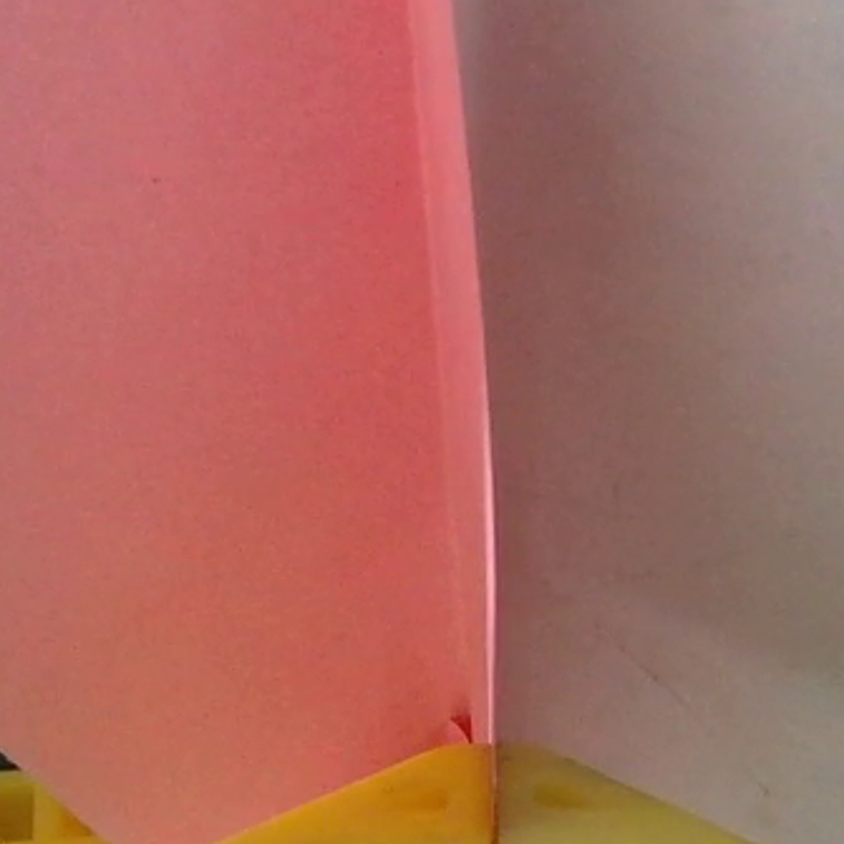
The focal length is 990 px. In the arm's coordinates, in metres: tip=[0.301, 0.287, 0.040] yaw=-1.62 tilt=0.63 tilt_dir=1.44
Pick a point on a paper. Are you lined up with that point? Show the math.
Paper: at (84, 346)
Going straight down, the gripper lands at: (631, 658)
Gap right in the image ≈ -0.048 m
Gap up in the image ≈ 0.036 m
Image right, in the arm's axes = (cos(yaw), sin(yaw)) = (cos(-1.62), sin(-1.62)) = (-0.049, -0.999)
Image up, in the arm's axes = (-sin(yaw), cos(yaw)) = (0.999, -0.049)
Move = gap right · image right + gap up · image up = -0.048 · (-0.049, -0.999) + 0.036 · (0.999, -0.049) = (0.038, 0.046) m
Target = tip + move = (0.301, 0.287) + (0.038, 0.046) = (0.339, 0.333) m
Distance to move = √(0.038² + 0.046²) = 0.060 m
Lined up (within 0.02 m)? 0.060 ≥ 0.02, so no
